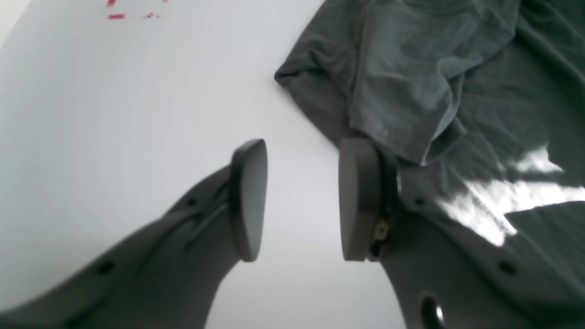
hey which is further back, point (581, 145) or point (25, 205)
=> Point (25, 205)
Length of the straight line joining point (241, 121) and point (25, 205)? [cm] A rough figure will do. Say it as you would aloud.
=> Twenty-one centimetres
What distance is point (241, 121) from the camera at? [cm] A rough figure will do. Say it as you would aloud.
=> Twenty-eight centimetres
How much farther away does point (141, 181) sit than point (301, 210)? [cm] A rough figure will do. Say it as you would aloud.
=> Four centimetres
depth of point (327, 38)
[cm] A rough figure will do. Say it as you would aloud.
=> Thirty centimetres
